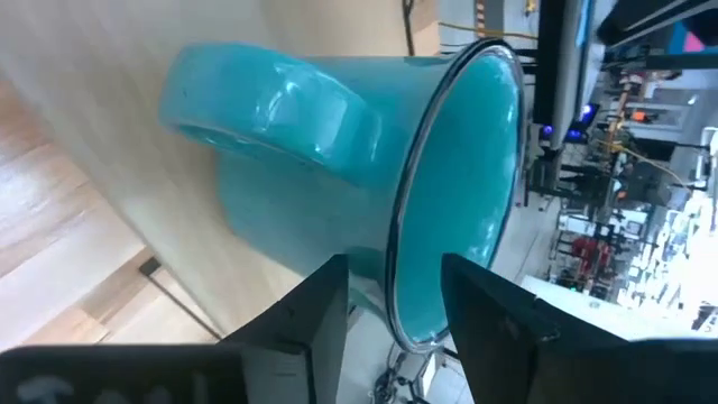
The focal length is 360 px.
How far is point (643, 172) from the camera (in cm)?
386.6
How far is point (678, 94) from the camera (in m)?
3.843
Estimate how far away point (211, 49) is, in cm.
9.4
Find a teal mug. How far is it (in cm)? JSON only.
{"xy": [367, 145], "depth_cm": 10.0}
